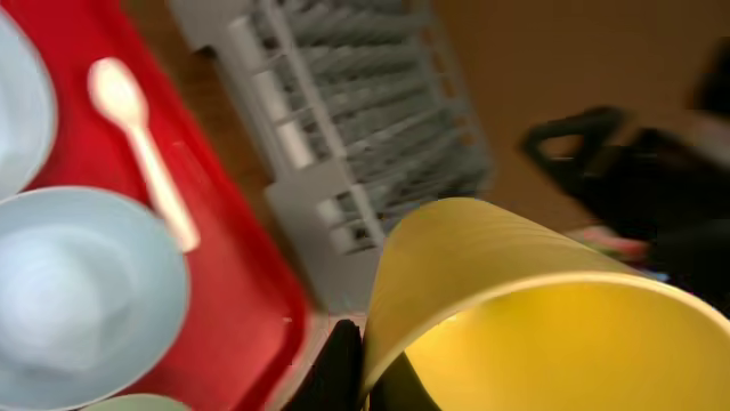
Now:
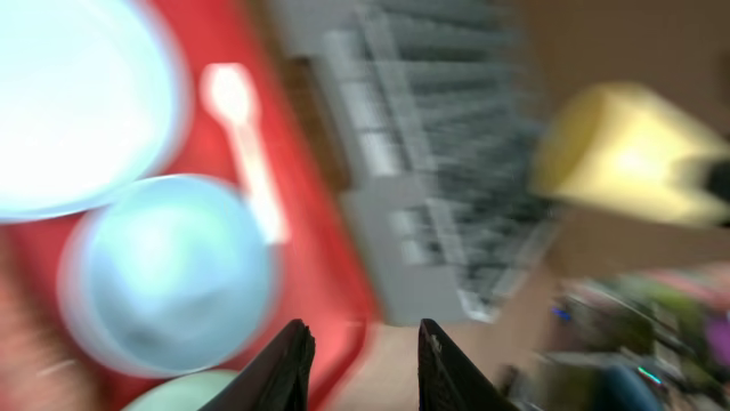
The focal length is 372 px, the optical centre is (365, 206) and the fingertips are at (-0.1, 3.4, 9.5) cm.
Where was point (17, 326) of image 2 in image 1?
out of view
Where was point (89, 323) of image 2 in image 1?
out of view
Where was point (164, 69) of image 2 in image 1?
[36, 71]
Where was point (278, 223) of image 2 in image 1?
[186, 226]
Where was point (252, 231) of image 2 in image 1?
[162, 240]
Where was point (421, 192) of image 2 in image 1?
[346, 179]
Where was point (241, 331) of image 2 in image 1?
[159, 345]
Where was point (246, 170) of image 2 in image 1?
[149, 174]
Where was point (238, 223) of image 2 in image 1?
[142, 234]
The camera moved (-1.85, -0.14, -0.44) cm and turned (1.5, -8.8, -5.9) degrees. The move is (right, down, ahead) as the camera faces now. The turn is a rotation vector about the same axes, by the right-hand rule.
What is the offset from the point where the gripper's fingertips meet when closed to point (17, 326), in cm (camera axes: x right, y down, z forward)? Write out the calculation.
Match in image 1: out of view, so can't triangulate
Estimated depth ≈ 20.0 cm
Right of the camera ≈ -19.0 cm
Down from the camera ≈ 6.5 cm
Offset = (right, down, depth) − fingertips = (-19.0, 6.5, 20.0) − (-0.1, 3.4, 9.5) = (-18.9, 3.1, 10.5) cm
Between the fingers? no
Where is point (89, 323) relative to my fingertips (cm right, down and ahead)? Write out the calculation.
Match in image 1: out of view, so can't triangulate
Estimated depth ≈ 20.8 cm
Right of the camera ≈ -15.7 cm
Down from the camera ≈ 6.6 cm
Offset = (right, down, depth) − fingertips = (-15.7, 6.6, 20.8) − (-0.1, 3.4, 9.5) = (-15.6, 3.2, 11.3) cm
Between the fingers? no
